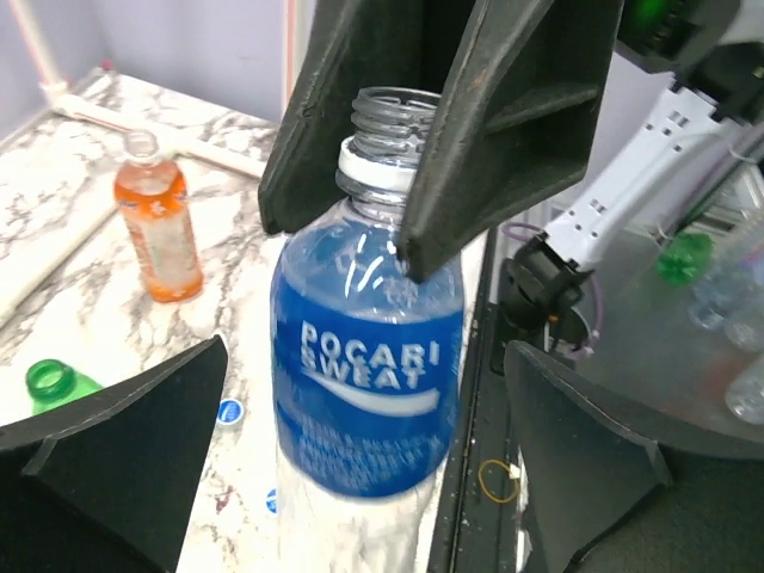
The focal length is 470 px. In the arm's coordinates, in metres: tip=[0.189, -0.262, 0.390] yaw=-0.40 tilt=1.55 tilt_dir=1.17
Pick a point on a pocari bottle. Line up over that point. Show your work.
Pocari bottle: pixel (367, 340)
Where the gripper would land: (364, 351)
Error right in the image ~ -0.004 m
Error up in the image ~ -0.020 m (as if seen from straight overhead; perspective puts the point's pixel above the landing spot)
Image right, in the arm's axes = (cos(yaw), sin(yaw)) = (cos(-0.40), sin(-0.40)) = (0.921, -0.389)
Image up, in the arm's axes = (-sin(yaw), cos(yaw)) = (0.389, 0.921)
Move = error right * image right + error up * image up = -0.004 * (0.921, -0.389) + (-0.020) * (0.389, 0.921) = (-0.011, -0.017) m
Target = tip + move = (0.189, -0.262) + (-0.011, -0.017) = (0.178, -0.279) m
Length of the move = sqrt((-0.011)**2 + (-0.017)**2) = 0.02025 m
Lined up to begin with (within 0.02 m)? 0.02025 >= 0.02, so no
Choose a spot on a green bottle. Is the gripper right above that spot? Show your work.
Green bottle: pixel (56, 384)
Where the gripper would land: (364, 351)
Error right in the image ~ -0.200 m
Error up in the image ~ 0.080 m (as if seen from straight overhead; perspective puts the point's pixel below the landing spot)
Image right, in the arm's axes = (cos(yaw), sin(yaw)) = (cos(-0.40), sin(-0.40)) = (0.921, -0.389)
Image up, in the arm's axes = (-sin(yaw), cos(yaw)) = (0.389, 0.921)
Move = error right * image right + error up * image up = -0.200 * (0.921, -0.389) + 0.080 * (0.389, 0.921) = (-0.153, 0.151) m
Target = tip + move = (0.189, -0.262) + (-0.153, 0.151) = (0.036, -0.111) m
Length of the move = sqrt((-0.153)**2 + 0.151**2) = 0.215 m
Lined up (within 0.02 m)? 0.215 >= 0.02, so no
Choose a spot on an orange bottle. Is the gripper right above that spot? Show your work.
Orange bottle: pixel (149, 185)
Where the gripper would land: (364, 351)
Error right in the image ~ -0.185 m
Error up in the image ~ 0.268 m
Image right, in the arm's axes = (cos(yaw), sin(yaw)) = (cos(-0.40), sin(-0.40)) = (0.921, -0.389)
Image up, in the arm's axes = (-sin(yaw), cos(yaw)) = (0.389, 0.921)
Move = error right * image right + error up * image up = -0.185 * (0.921, -0.389) + 0.268 * (0.389, 0.921) = (-0.066, 0.319) m
Target = tip + move = (0.189, -0.262) + (-0.066, 0.319) = (0.123, 0.057) m
Length of the move = sqrt((-0.066)**2 + 0.319**2) = 0.326 m
Lined up (within 0.02 m)? 0.326 >= 0.02, so no
